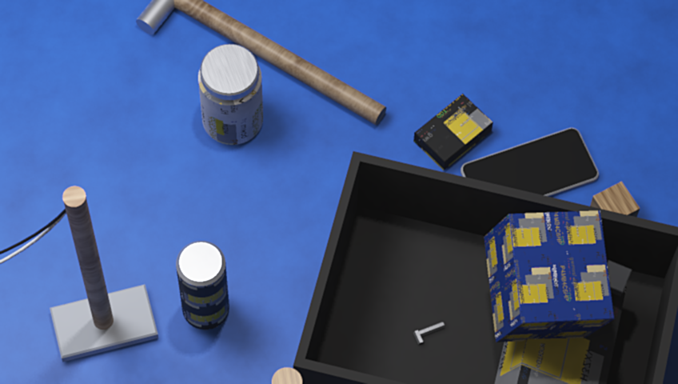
The estimated depth of the phone located at (538, 165) from the camera is 2.4 m.
The estimated depth of the spot at pixel (89, 249) from the camera is 2.1 m.
Looking through the camera, the jar located at (231, 94) is about 2.3 m away.
